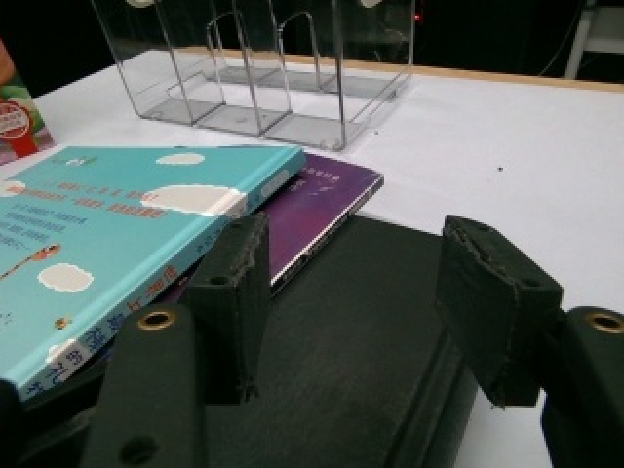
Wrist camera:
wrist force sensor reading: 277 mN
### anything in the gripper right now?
No, the jaws are open and empty

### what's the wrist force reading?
277 mN

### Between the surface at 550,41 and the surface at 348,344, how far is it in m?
About 1.831 m.

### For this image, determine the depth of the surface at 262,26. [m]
About 0.325 m.

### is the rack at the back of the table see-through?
Yes, the rack is made of clear material.

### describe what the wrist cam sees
Open black gripper jaws over a stack of books, teal, purple and black, on a white tabletop with a clear divided rack behind them.

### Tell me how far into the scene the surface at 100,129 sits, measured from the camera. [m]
About 0.420 m.

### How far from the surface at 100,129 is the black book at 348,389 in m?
About 0.390 m.

